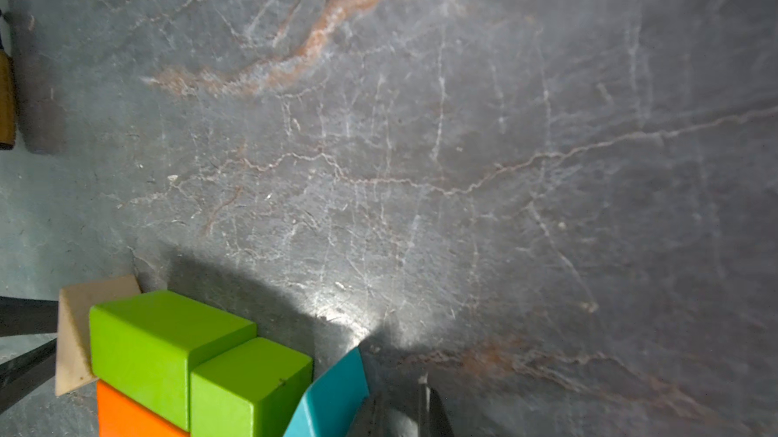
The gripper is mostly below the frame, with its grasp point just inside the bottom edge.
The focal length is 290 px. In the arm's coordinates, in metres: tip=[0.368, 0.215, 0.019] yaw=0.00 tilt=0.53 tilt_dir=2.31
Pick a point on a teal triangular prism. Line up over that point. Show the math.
Teal triangular prism: at (313, 435)
Where the gripper would land: (416, 407)
Gap right in the image ≈ -0.021 m
Gap up in the image ≈ 0.003 m
Image right, in the arm's axes = (cos(yaw), sin(yaw)) = (cos(0.00), sin(0.00)) = (1.000, 0.000)
Image up, in the arm's axes = (-sin(yaw), cos(yaw)) = (0.000, 1.000)
Move = gap right × image right + gap up × image up = -0.021 × (1.000, 0.000) + 0.003 × (0.000, 1.000) = (-0.021, 0.003) m
Target = tip + move = (0.368, 0.215) + (-0.021, 0.003) = (0.347, 0.218) m
Length of the move = √((-0.021)² + 0.003²) = 0.021 m
Lined up already (within 0.02 m)? 0.021 ≥ 0.02, so no
